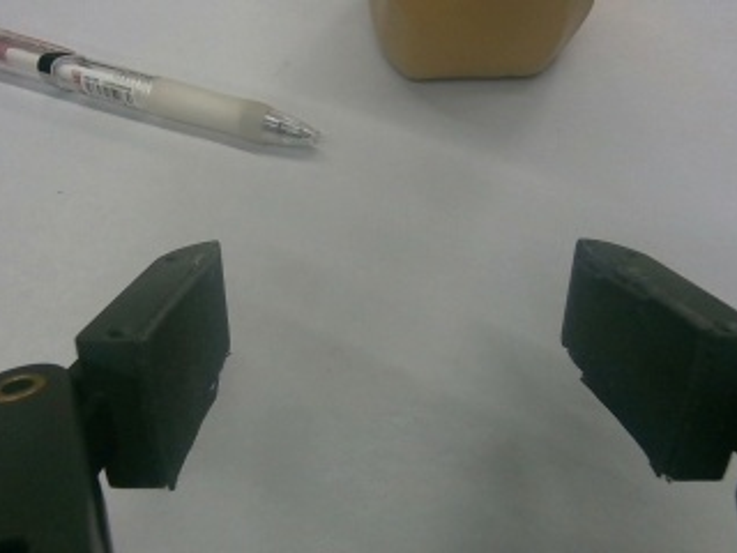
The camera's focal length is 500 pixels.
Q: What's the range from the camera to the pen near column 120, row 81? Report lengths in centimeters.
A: 15.3cm
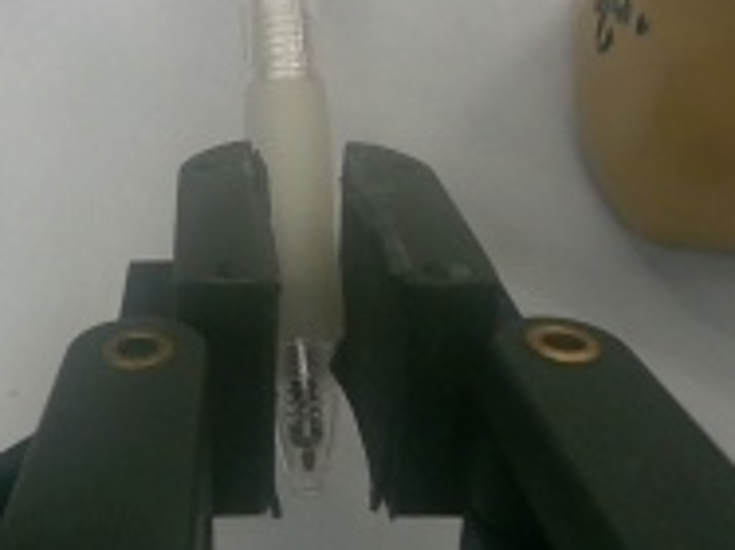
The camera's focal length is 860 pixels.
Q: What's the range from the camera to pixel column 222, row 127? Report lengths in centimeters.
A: 16.7cm
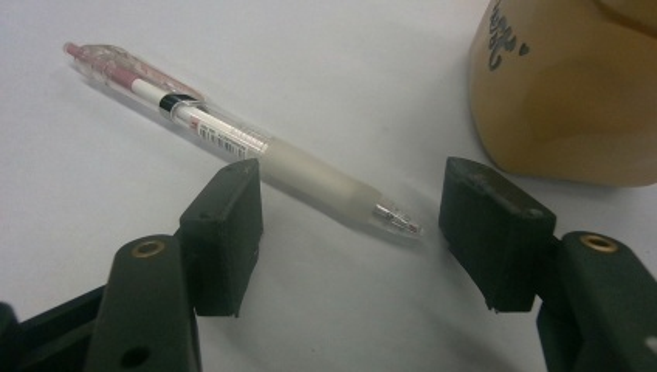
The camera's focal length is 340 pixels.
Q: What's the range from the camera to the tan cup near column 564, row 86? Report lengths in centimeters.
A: 8.3cm
